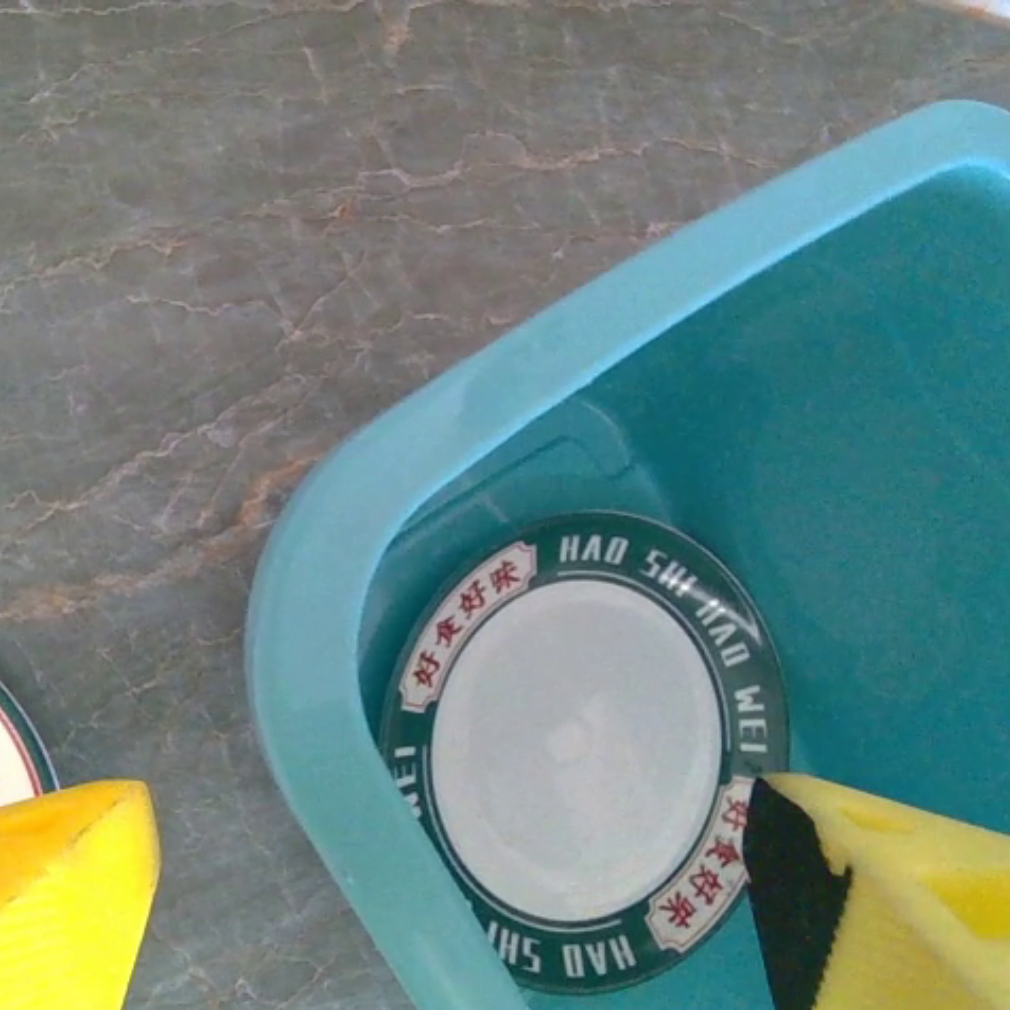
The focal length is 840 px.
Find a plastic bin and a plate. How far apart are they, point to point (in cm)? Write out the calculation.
Plastic bin: at (854, 380), depth ≈ 26.3 cm
Plate: at (580, 726), depth ≈ 32.1 cm
Gap in the image plane ≈ 14.6 cm
Depth gap = 32.1 - 26.3 = 5.8 cm
Straight-line distance = sqrt(gap in the image plane^2 + depth gap^2) = sqrt(14.6^2 + 5.8^2) = 15.7 cm
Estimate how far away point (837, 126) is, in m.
0.423
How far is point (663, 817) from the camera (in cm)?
32.7
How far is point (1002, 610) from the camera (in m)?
0.259
